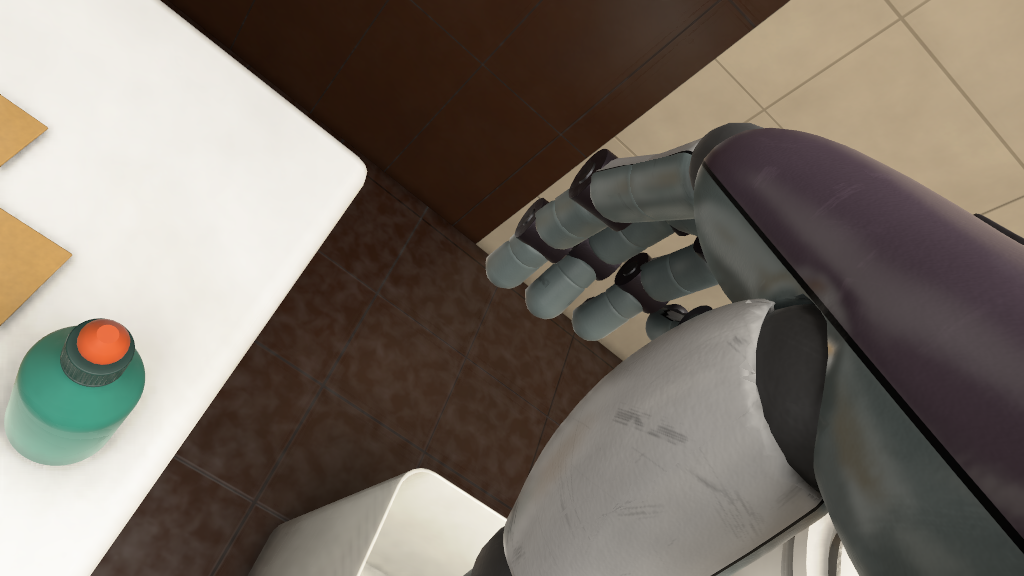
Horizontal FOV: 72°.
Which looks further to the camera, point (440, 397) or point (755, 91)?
point (440, 397)

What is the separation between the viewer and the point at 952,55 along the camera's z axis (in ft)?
4.331

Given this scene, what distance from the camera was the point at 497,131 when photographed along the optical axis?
5.815 ft

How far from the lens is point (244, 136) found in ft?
2.527

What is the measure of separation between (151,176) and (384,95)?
3.852 feet

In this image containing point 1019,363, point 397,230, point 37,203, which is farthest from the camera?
point 397,230

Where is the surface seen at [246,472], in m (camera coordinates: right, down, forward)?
(-0.550, 0.382, 1.457)

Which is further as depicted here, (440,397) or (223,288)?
(440,397)

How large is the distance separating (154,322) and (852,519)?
2.204 ft

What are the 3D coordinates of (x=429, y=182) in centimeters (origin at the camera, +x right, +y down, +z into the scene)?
(-23.1, -29.6, 197.4)

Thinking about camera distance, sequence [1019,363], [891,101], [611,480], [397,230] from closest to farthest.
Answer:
[1019,363] < [611,480] < [891,101] < [397,230]

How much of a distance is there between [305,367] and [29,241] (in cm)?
105.6

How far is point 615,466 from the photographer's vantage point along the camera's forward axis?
87mm

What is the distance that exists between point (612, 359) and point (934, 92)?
1.191m

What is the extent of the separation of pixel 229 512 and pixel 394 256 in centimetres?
77.0

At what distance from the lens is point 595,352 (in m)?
2.232

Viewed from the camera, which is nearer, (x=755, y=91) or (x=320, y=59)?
(x=755, y=91)

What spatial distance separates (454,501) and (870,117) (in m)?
1.132

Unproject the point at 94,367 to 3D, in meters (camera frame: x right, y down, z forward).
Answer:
(-0.255, 0.049, 0.431)

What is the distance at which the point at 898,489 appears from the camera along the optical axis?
63 mm

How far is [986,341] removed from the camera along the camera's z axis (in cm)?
6.4

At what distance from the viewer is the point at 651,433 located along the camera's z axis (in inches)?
3.33

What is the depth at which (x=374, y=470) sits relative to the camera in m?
1.628
